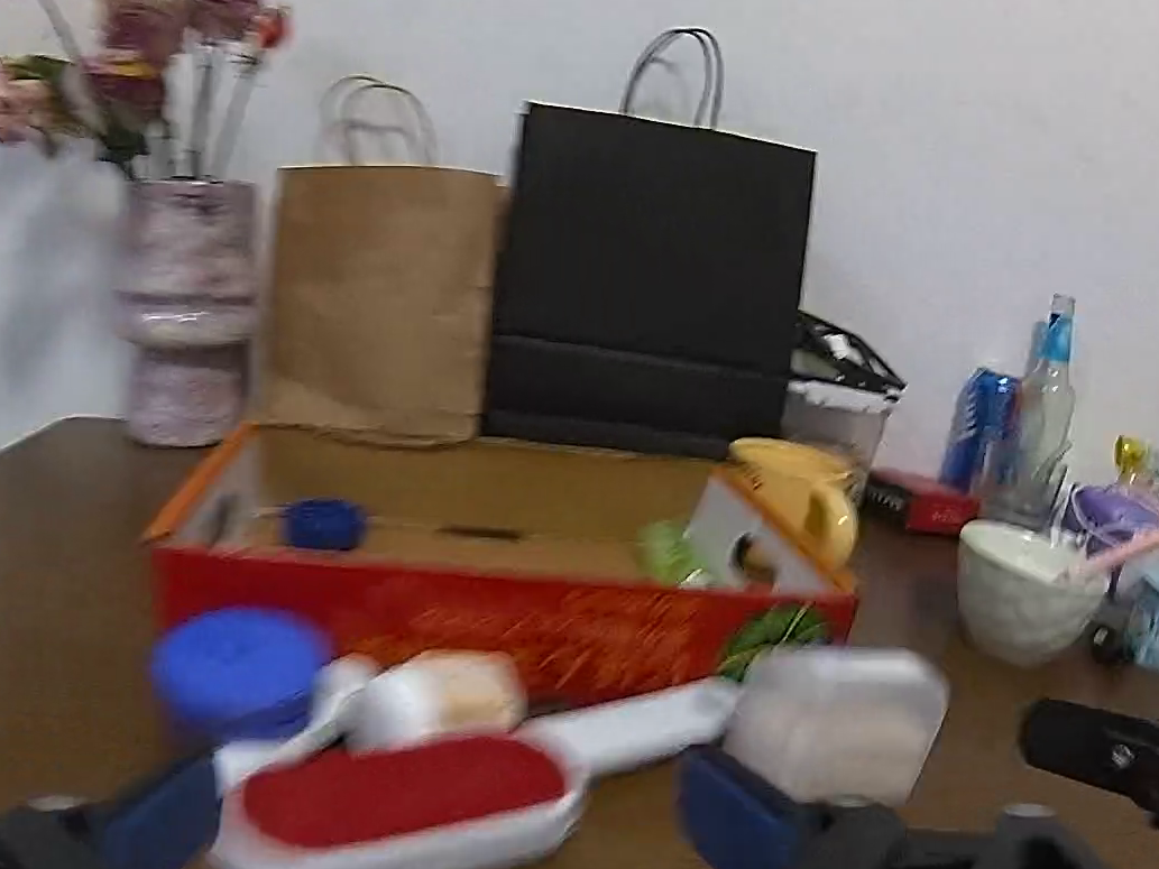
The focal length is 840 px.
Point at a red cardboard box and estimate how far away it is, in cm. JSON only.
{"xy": [497, 544], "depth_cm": 56.5}
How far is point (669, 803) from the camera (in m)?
0.324
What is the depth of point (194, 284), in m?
0.658
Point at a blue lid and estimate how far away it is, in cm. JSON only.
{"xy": [235, 671], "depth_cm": 30.4}
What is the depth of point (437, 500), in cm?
57.1
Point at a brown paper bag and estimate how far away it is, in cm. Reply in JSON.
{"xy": [385, 250], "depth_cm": 69.5}
